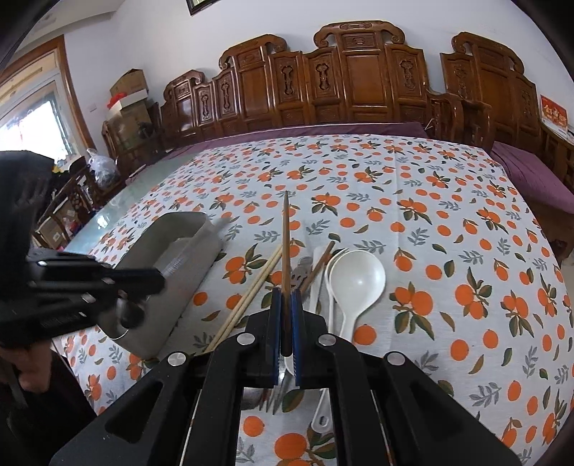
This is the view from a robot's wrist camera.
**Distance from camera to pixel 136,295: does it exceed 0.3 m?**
no

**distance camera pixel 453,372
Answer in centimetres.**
12.4 cm from the camera.

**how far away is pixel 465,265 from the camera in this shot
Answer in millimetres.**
Roughly 196 mm.

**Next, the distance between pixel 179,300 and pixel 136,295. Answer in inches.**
About 4.3 in apart.

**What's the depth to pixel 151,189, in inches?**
Maybe 25.0 in.

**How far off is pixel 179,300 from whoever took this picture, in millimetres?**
Close to 234 mm.

